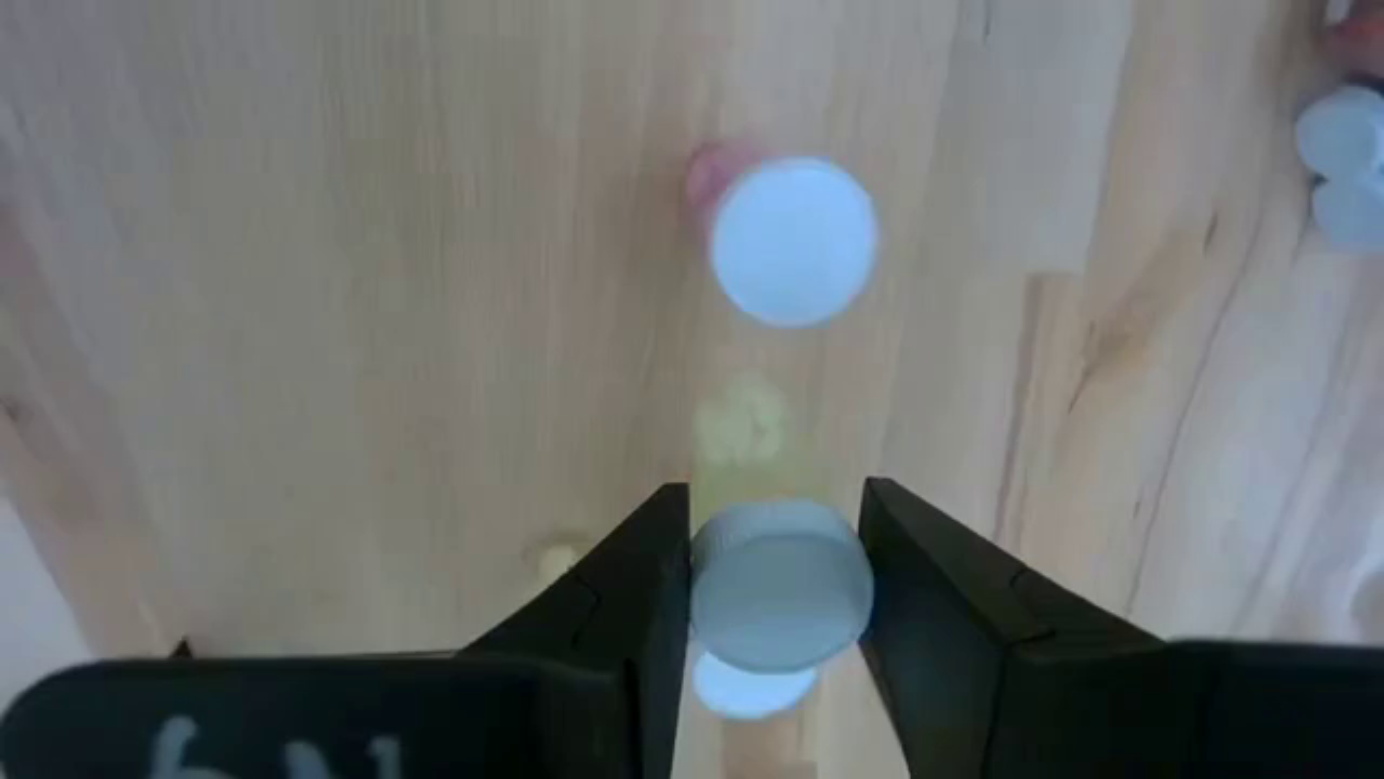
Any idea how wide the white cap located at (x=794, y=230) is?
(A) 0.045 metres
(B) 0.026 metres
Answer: (B)
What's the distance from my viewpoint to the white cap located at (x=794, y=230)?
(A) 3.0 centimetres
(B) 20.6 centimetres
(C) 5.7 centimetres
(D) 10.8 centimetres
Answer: (D)
